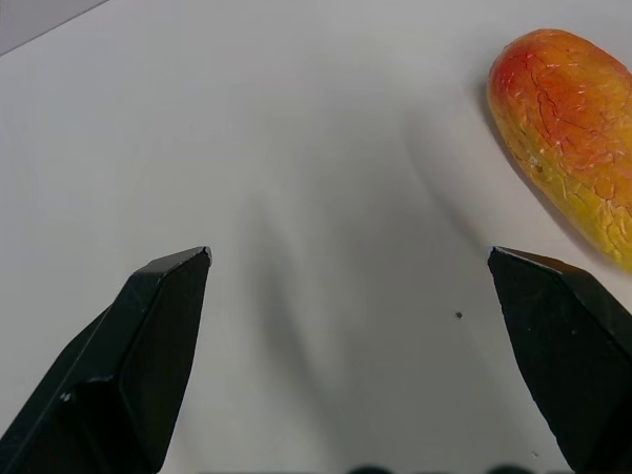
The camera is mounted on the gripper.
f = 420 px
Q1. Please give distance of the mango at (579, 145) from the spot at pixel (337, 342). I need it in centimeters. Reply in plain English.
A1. Looks like 11.6 centimetres.

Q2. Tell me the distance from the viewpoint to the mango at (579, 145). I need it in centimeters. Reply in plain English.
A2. 14.3 centimetres from the camera.

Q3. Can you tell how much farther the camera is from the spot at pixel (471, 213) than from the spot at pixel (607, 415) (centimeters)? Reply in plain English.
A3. It's 11.5 centimetres farther away.

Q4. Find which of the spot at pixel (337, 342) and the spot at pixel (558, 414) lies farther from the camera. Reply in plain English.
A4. I think the spot at pixel (337, 342).

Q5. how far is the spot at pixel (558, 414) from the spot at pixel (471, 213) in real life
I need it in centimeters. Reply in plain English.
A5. They're about 11.4 centimetres apart.

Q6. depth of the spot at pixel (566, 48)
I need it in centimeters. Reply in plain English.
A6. About 14.9 centimetres.

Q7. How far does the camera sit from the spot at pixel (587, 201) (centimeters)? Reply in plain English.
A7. The camera is 14.3 centimetres from the spot at pixel (587, 201).

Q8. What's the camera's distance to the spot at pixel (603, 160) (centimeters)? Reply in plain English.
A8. Roughly 13.9 centimetres from the viewpoint.

